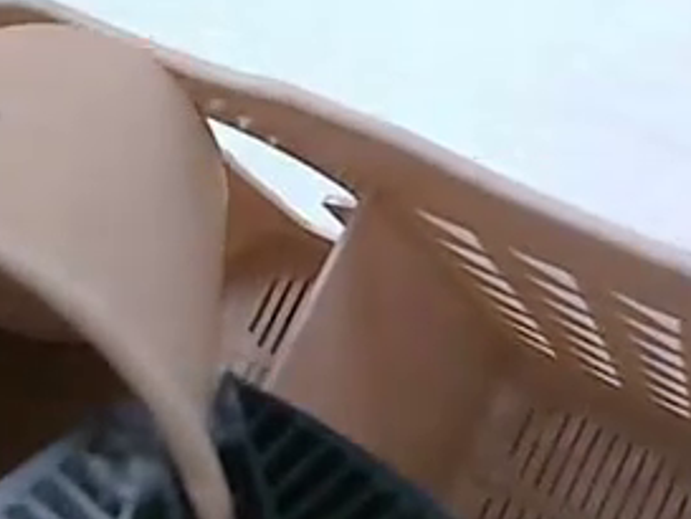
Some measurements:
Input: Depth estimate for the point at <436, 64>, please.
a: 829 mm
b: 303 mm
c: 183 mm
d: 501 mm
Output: b
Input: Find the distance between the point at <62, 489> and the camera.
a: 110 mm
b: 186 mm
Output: a
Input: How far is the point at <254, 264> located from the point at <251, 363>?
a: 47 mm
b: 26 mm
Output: b
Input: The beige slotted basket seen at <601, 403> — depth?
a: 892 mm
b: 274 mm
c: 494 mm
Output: b
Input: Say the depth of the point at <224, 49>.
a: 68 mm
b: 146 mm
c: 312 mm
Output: c
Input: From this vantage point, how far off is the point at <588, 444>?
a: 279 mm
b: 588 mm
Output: a
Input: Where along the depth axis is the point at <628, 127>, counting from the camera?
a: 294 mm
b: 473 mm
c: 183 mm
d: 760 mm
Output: a
